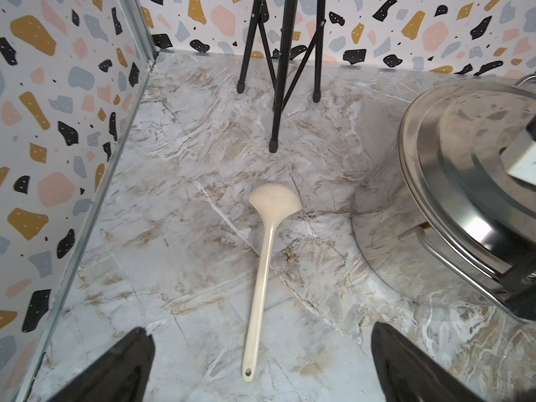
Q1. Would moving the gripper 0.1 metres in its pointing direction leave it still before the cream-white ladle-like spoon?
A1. yes

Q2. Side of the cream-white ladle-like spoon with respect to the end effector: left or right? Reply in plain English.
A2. That's right.

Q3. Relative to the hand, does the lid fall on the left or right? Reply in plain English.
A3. Right, that's it.

